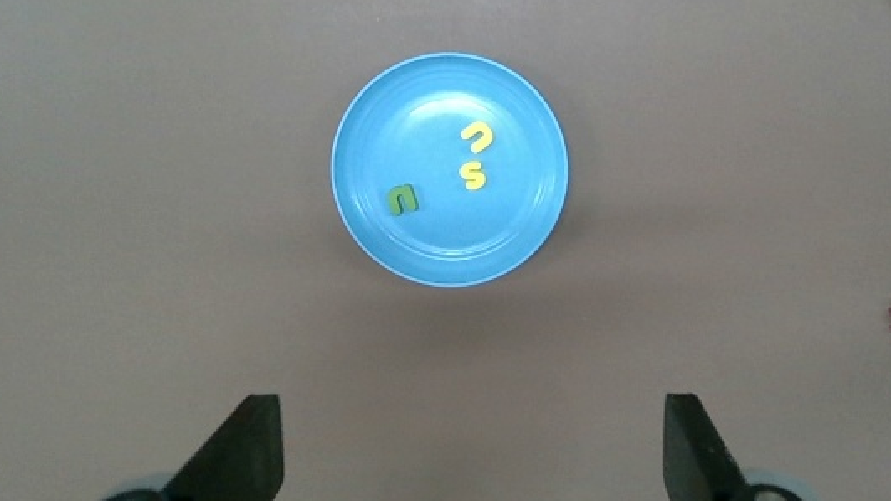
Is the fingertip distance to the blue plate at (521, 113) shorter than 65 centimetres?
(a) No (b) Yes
(b) Yes
